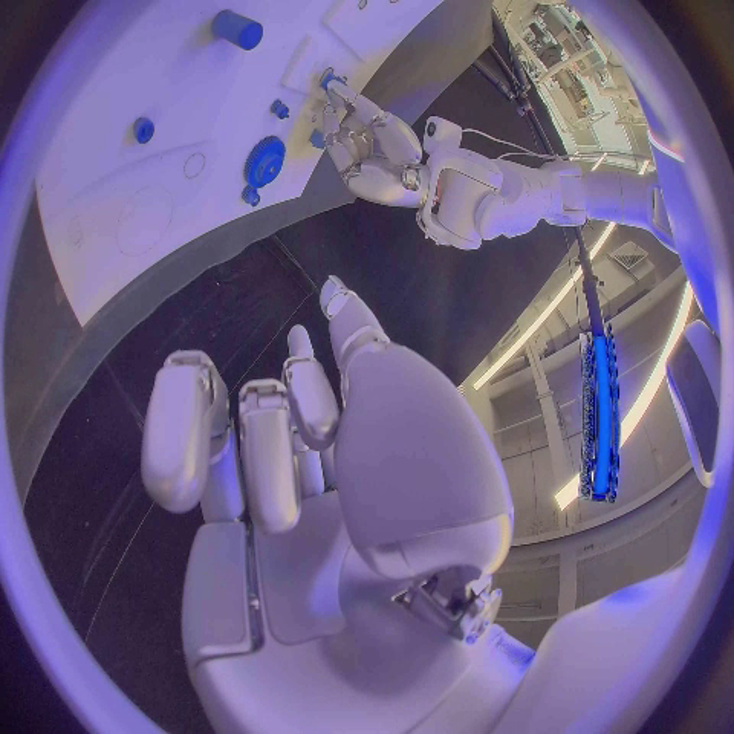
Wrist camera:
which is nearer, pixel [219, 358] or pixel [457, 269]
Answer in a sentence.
Of pixel [219, 358] and pixel [457, 269], the camera is closer to pixel [219, 358].

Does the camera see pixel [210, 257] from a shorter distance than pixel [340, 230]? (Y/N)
Y

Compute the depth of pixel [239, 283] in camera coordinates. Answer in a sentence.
Judging by eye, pixel [239, 283] is 771 millimetres from the camera.

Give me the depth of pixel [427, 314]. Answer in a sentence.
From where the picture was taken, pixel [427, 314] is about 1121 millimetres away.

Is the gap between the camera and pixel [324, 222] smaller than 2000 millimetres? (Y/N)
Y

